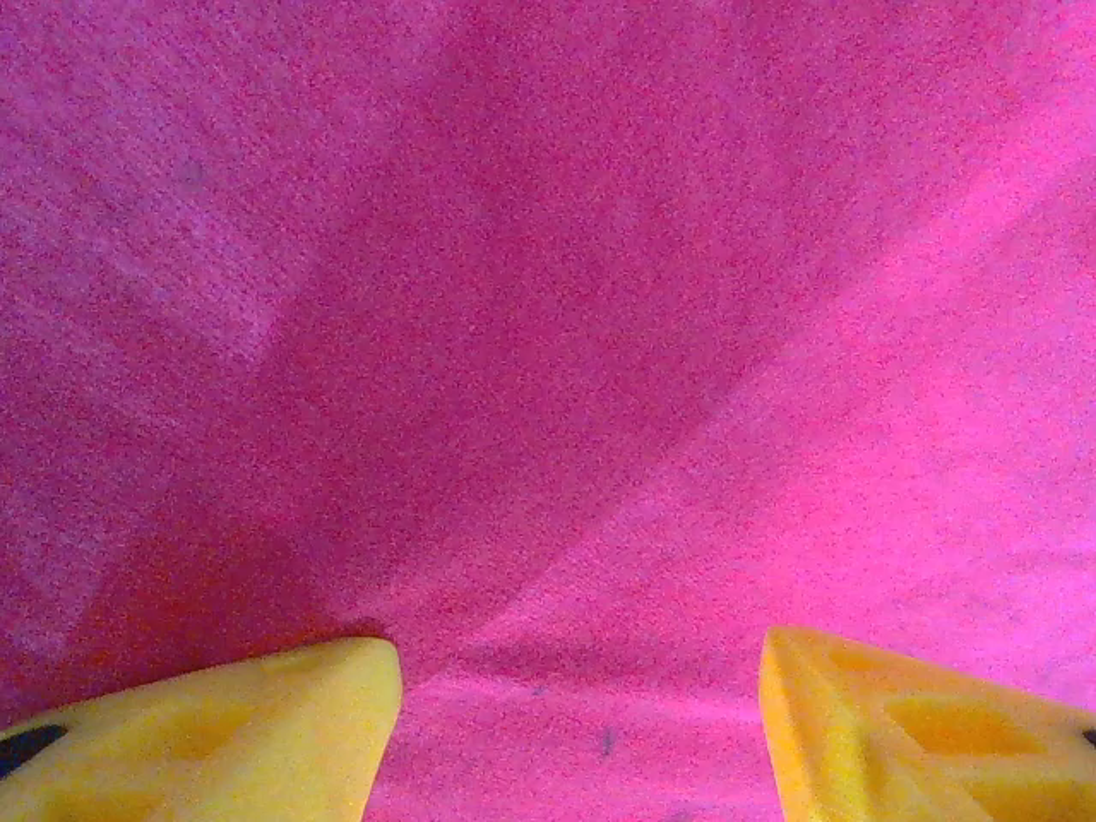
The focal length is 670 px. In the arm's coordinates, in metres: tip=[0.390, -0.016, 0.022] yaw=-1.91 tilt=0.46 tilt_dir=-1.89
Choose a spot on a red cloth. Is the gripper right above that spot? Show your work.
Red cloth: at (560, 346)
Where the gripper would land: (541, 627)
Offset right in the image: about 0.003 m
Offset up in the image: about 0.043 m
Image right, in the arm's axes = (cos(yaw), sin(yaw)) = (cos(-1.91), sin(-1.91)) = (-0.333, -0.943)
Image up, in the arm's axes = (-sin(yaw), cos(yaw)) = (0.943, -0.333)
Move = offset right * image right + offset up * image up = 0.003 * (-0.333, -0.943) + 0.043 * (0.943, -0.333) = (0.040, -0.017) m
New position = tip + move = (0.390, -0.016) + (0.040, -0.017) = (0.430, -0.033) m
Distance to move = sqrt(0.040^2 + (-0.017)^2) = 0.043 m
Lined up (within 0.02 m)? 0.043 >= 0.02, so no
